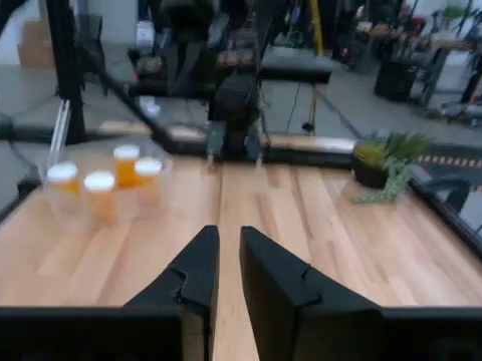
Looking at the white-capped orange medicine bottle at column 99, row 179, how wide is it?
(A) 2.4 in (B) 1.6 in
B

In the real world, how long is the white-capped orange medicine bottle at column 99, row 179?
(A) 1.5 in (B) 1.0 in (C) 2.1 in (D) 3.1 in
D

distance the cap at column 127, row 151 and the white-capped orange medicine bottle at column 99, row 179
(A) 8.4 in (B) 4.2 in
B

